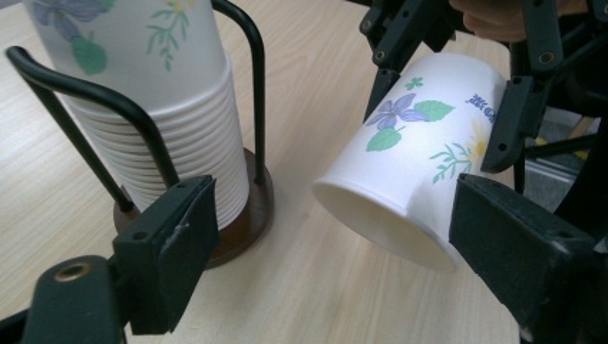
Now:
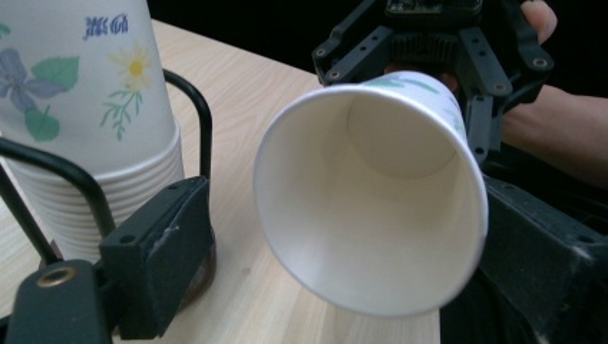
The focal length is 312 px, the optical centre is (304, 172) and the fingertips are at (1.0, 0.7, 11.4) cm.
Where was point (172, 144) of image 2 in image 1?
[224, 77]
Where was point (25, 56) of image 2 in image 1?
out of view
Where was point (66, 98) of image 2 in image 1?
[108, 20]
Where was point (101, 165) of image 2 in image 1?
[153, 99]
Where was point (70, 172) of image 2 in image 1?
[124, 107]
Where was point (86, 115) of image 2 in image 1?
[131, 40]
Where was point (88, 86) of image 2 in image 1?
[129, 5]
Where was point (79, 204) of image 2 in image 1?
[137, 143]
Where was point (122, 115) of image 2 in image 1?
[168, 40]
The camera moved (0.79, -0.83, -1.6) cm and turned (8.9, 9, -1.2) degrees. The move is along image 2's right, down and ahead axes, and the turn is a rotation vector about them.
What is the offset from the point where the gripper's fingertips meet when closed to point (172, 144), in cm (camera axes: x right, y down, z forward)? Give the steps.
In image 1: (224, 77)
Lens distortion: small
With the camera's turn undone = (224, 77) rotated by (-8.9, -9, 1.2) degrees = (175, 122)
Parallax in y = 122 - 144 = -22 px
Pixels from centre = 122 - 172 = -50 px
Depth = (focal length · move down - pixels from centre · move ahead) / parallax = (312 · (-0.83) - (-50) · (-1.6)) / (-22) = (-258.96 - 80) / (-22) = -338.96 / (-22) = 15.4 cm
Right of the camera = (x - centre x) · depth / focal length = (172 - 304) · 15.4 / 312 = -6.5 cm
Down from the camera = (y - centre y) · depth / focal length = (144 - 172) · 15.4 / 312 = -1.4 cm
Offset = (right, down, depth) - fingertips = (-6.5, -1.4, 15.4) - (1.0, 0.7, 11.4) = (-7.5, -2.1, 4.0) cm
Between the fingers? no
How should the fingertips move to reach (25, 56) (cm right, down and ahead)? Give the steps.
In image 1: out of view, so can't triangulate
Depth ≈ 9.9 cm
Right of the camera = (x - centre x) · depth / focal length = (25 - 304) · 9.9 / 312 = -8.9 cm
Down from the camera = (y - centre y) · depth / focal length = (56 - 172) · 9.9 / 312 = -3.7 cm
Offset = (right, down, depth) - fingertips = (-8.9, -3.7, 9.9) - (1.0, 0.7, 11.4) = (-9.9, -4.4, -1.5) cm
Between the fingers? no
